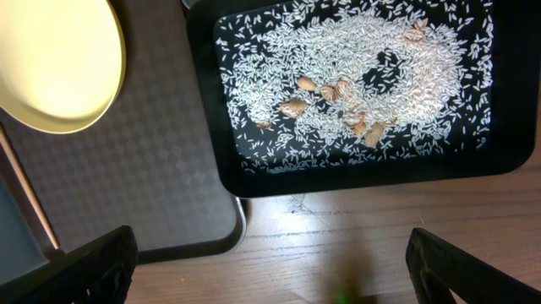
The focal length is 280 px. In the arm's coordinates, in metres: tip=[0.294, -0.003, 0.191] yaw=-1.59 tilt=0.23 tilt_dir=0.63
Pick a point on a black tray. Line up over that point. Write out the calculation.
Black tray: pixel (505, 152)
Going straight down, the gripper lands at: (295, 138)
Gap right in the image ≈ 0.193 m
Gap up in the image ≈ -0.003 m
Image right, in the arm's axes = (cos(yaw), sin(yaw)) = (cos(-1.59), sin(-1.59)) = (-0.019, -1.000)
Image up, in the arm's axes = (-sin(yaw), cos(yaw)) = (1.000, -0.019)
Move = gap right * image right + gap up * image up = 0.193 * (-0.019, -1.000) + (-0.003) * (1.000, -0.019) = (-0.007, -0.193) m
Goal = tip + move = (0.294, -0.003) + (-0.007, -0.193) = (0.287, -0.196) m
Length of the move = sqrt((-0.007)^2 + (-0.193)^2) = 0.193 m
Lined up before the move (within 0.02 m)? 0.193 >= 0.02, so no
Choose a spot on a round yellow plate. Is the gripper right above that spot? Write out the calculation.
Round yellow plate: pixel (62, 50)
Going straight down, the gripper lands at: (295, 138)
Gap right in the image ≈ -0.259 m
Gap up in the image ≈ 0.090 m
Image right, in the arm's axes = (cos(yaw), sin(yaw)) = (cos(-1.59), sin(-1.59)) = (-0.019, -1.000)
Image up, in the arm's axes = (-sin(yaw), cos(yaw)) = (1.000, -0.019)
Move = gap right * image right + gap up * image up = -0.259 * (-0.019, -1.000) + 0.090 * (1.000, -0.019) = (0.095, 0.257) m
Goal = tip + move = (0.294, -0.003) + (0.095, 0.257) = (0.389, 0.254) m
Length of the move = sqrt(0.095^2 + 0.257^2) = 0.274 m
Lined up (within 0.02 m)? 0.274 >= 0.02, so no
